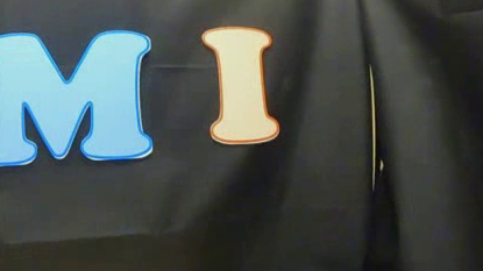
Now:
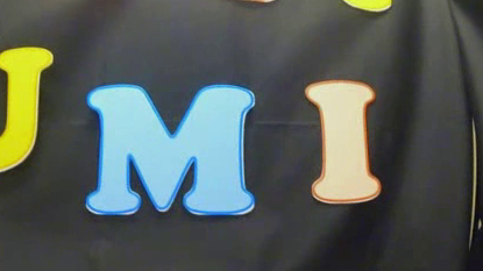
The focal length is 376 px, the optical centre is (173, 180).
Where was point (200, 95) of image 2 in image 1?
[96, 41]
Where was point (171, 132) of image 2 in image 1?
[66, 77]
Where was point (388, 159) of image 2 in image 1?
[286, 101]
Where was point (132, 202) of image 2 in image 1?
[28, 152]
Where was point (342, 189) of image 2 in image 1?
[241, 129]
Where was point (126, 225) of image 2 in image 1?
[23, 175]
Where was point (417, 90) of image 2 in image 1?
[316, 37]
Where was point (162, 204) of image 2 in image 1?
[59, 151]
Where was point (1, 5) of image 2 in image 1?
out of view
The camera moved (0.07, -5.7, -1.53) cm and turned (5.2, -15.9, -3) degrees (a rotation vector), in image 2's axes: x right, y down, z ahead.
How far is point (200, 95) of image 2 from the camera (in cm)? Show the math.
In image 1: (96, 41)
Lens distortion: too large to triangulate
Estimated depth ≈ 76.6 cm
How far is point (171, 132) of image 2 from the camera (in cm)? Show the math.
In image 1: (66, 77)
Lens distortion: too large to triangulate
Estimated depth ≈ 76.8 cm
